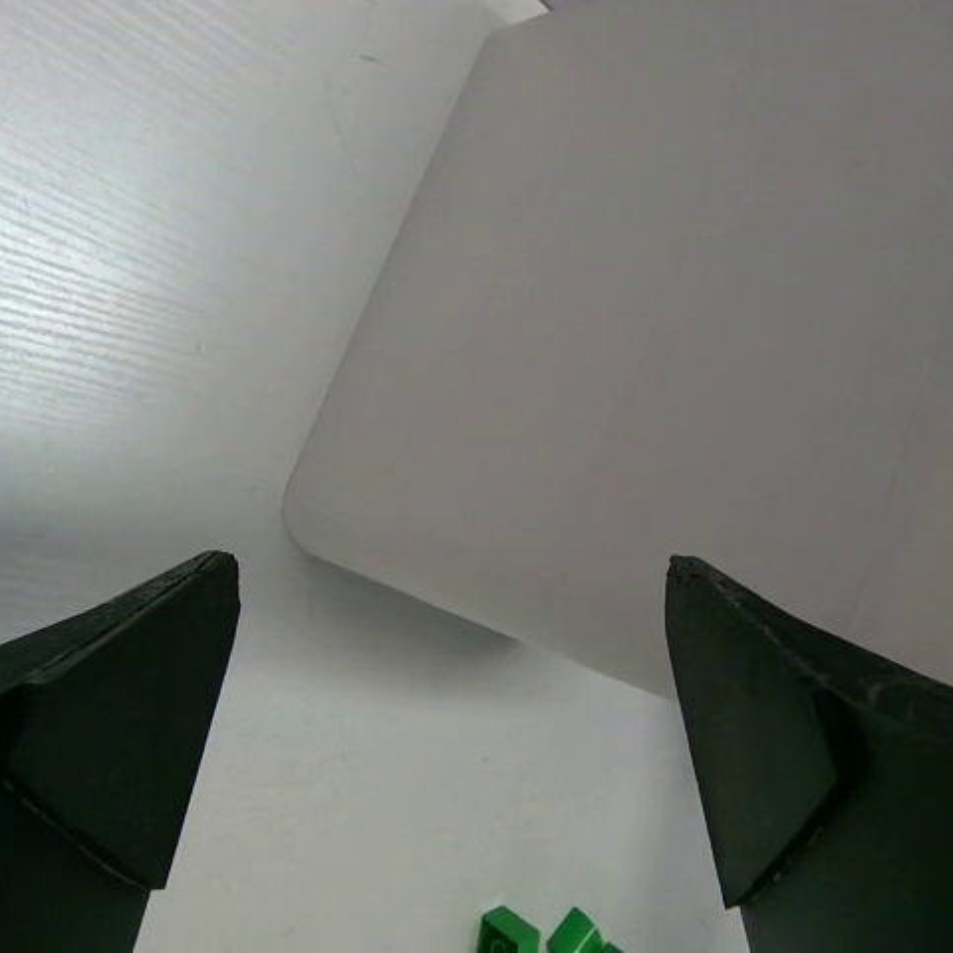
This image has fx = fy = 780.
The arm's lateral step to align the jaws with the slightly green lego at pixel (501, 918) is 21 mm right.
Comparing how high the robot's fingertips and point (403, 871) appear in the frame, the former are higher.
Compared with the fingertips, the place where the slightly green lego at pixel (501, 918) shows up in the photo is lower.
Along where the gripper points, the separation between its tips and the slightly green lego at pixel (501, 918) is 12 mm.
